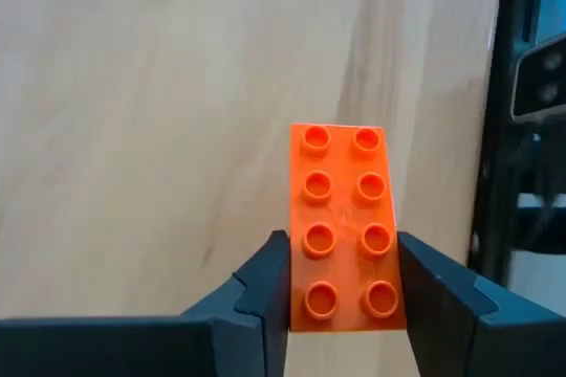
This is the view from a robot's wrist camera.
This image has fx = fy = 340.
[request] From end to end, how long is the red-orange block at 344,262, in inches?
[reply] Around 2.4 in
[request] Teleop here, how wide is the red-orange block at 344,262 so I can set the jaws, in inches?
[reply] Around 1.2 in
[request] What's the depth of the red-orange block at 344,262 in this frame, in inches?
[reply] Around 3.7 in
